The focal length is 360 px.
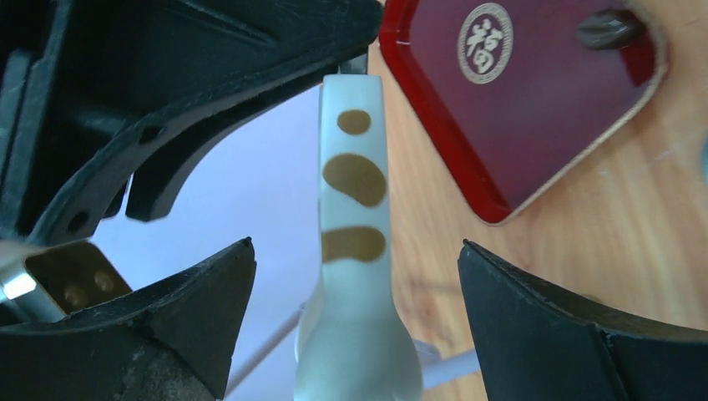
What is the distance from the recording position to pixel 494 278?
0.110 m

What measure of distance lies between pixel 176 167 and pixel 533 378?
141 mm

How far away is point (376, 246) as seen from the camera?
4.40 inches

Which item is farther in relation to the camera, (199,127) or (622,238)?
(622,238)

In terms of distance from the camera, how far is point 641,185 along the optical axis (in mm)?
192

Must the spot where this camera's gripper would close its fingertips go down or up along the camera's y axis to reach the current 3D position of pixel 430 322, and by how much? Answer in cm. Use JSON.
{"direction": "down", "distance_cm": 12.3}

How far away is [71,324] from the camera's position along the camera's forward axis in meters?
0.064

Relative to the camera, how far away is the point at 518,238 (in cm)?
27.9

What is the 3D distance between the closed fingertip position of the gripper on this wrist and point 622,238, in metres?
0.163

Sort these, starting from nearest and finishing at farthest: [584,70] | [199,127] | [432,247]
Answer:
[199,127] < [584,70] < [432,247]

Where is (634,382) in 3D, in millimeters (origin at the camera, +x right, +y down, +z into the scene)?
(43, 28, 57)

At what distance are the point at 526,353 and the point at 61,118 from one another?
135 millimetres

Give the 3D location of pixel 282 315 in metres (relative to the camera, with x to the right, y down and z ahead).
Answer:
(-0.116, 0.165, 0.535)

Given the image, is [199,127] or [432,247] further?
[432,247]

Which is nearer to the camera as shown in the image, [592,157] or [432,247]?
[592,157]

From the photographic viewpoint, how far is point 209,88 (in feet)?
0.344

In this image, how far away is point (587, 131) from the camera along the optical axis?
0.690 feet

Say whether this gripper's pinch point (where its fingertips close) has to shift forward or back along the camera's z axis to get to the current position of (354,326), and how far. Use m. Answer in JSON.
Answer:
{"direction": "back", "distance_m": 0.043}

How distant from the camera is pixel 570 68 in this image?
211mm

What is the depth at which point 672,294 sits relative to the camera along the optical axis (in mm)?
189

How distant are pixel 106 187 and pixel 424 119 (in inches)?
10.88

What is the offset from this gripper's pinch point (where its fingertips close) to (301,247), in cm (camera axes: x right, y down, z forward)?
(-9.0, 5.0, 41.3)

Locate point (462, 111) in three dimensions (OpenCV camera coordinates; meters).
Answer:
(0.087, -0.078, 0.305)

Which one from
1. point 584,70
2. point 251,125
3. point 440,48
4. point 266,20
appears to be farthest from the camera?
point 251,125

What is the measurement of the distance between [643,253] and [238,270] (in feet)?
0.697

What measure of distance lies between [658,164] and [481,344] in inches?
5.70

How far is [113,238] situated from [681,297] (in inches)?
22.67
